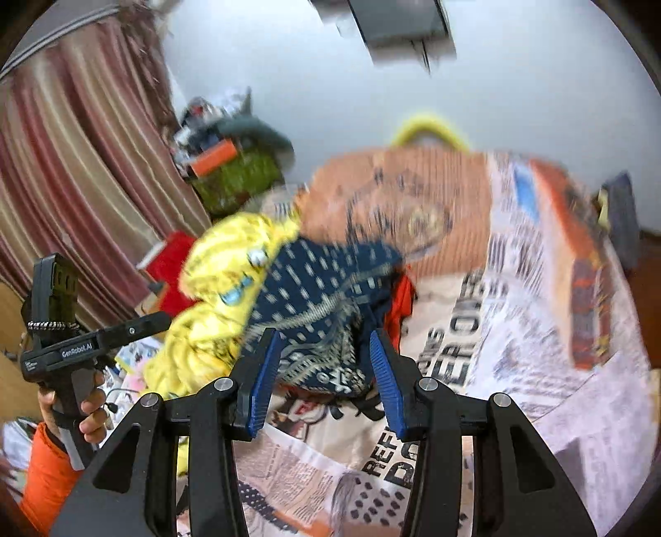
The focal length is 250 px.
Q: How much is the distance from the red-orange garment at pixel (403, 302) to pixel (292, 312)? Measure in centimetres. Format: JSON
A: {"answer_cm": 15.1}
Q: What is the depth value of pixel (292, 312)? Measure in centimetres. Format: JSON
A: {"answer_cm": 32.6}
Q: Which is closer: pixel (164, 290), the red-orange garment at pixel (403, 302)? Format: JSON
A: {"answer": "red-orange garment at pixel (403, 302)"}
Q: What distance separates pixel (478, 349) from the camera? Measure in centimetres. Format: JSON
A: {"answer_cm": 24.5}
